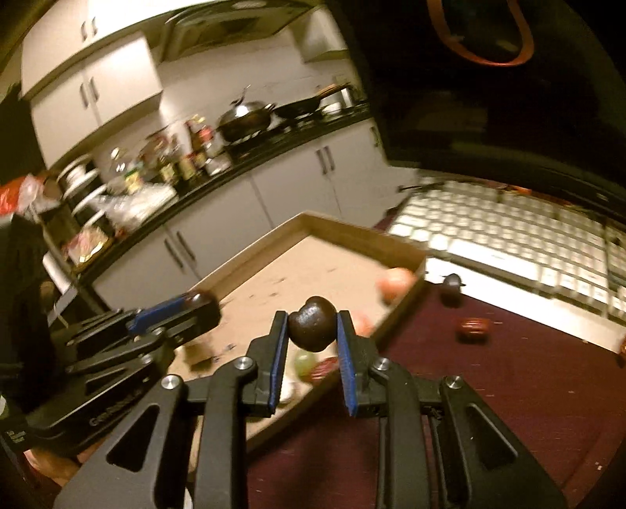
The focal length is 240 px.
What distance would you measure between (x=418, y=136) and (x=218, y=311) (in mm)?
328

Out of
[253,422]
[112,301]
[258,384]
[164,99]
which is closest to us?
[258,384]

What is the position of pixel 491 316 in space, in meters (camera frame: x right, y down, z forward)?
(0.162, 0.052, 0.165)

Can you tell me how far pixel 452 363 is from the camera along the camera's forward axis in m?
0.151

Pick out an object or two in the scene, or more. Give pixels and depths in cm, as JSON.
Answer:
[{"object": "dark red mat", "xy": [489, 391], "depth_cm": 11.9}, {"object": "dark plum", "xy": [452, 288], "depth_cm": 18.7}]

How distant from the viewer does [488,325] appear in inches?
5.84

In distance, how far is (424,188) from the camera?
284mm

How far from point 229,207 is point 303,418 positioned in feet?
2.738

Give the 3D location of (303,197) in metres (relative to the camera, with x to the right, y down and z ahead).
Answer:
(-0.031, -0.271, 1.068)

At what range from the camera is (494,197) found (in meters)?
0.222

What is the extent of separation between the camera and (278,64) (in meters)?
1.204

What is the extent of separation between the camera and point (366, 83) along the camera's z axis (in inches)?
10.73

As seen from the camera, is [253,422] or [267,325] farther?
[267,325]

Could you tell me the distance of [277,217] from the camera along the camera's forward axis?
1015 millimetres

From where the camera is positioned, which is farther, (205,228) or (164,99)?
(164,99)

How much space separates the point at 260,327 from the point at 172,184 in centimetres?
91.8

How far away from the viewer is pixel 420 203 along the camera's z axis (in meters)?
0.274

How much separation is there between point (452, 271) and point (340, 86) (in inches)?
46.26
